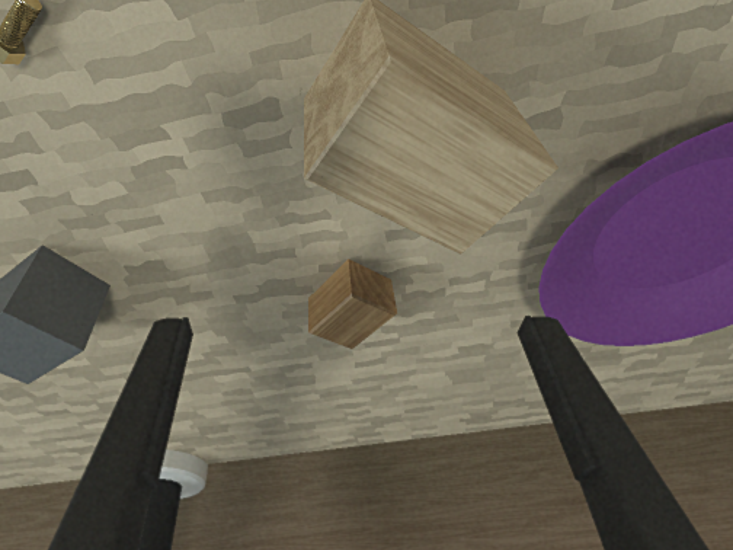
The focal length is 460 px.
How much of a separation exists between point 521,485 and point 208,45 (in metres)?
0.575

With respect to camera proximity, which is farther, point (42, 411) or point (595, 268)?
point (42, 411)

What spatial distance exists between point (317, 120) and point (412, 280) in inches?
6.02

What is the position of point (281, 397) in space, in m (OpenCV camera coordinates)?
(-0.076, 0.107, 0.401)

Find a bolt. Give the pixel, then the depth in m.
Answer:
[12, 31], 0.159 m

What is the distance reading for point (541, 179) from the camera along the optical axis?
0.170 metres

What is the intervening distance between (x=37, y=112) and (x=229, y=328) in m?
0.178

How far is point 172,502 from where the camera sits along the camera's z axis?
1.501 ft

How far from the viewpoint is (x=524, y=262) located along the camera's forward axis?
300 mm

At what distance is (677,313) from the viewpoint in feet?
1.086

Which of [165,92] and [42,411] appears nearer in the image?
[165,92]

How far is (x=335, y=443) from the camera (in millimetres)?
479

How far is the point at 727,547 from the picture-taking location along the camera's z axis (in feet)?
1.679

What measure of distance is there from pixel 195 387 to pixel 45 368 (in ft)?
0.447

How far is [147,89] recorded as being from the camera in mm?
191

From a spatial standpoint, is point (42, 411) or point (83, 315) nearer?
point (83, 315)

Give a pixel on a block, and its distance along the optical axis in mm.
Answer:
(418,133), 150 mm

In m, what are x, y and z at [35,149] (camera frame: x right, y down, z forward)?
(-0.160, -0.061, 0.205)

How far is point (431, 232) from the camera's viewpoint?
0.184 metres

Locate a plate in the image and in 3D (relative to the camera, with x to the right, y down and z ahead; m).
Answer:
(682, 240), at (0.190, -0.021, 0.292)
